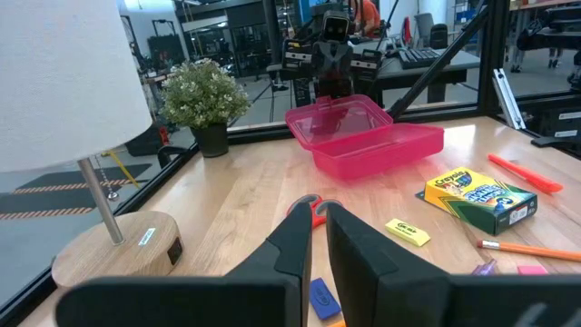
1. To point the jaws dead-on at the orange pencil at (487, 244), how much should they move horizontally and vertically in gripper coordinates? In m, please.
It's 0.194 m right and 0.127 m down in the gripper's frame.
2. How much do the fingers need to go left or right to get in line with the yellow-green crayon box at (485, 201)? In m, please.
0.215 m right, roughly.
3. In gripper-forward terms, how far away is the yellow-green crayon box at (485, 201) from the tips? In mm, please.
Something like 213 mm.
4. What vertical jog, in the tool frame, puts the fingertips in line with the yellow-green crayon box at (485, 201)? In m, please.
You'd move 0.100 m down.
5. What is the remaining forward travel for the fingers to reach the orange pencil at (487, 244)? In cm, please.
It's 16.4 cm.
